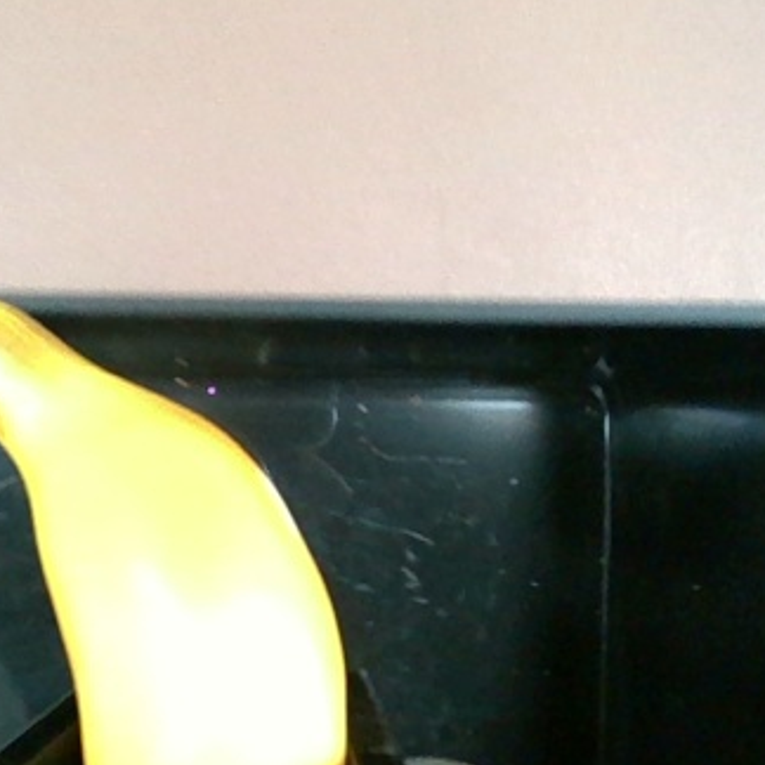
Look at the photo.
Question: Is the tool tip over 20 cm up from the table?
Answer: No

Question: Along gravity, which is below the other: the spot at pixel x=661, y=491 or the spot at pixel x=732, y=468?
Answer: It's the spot at pixel x=661, y=491.

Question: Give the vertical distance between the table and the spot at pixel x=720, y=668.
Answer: Its height is 5.0 cm.

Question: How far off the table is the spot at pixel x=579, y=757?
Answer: Its height is 0.0 cm.

